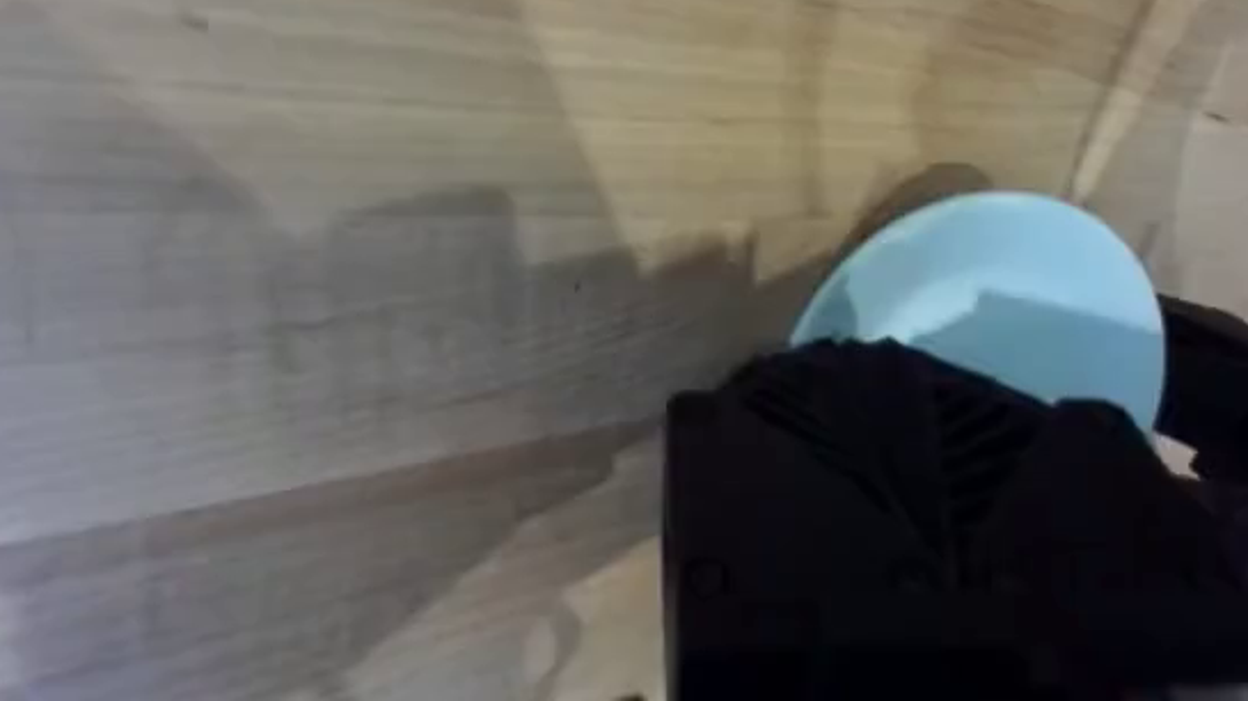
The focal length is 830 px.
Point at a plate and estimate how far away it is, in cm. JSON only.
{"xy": [992, 292], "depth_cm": 18.1}
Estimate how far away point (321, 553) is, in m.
0.14
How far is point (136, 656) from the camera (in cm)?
12.5
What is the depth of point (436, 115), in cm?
12.4
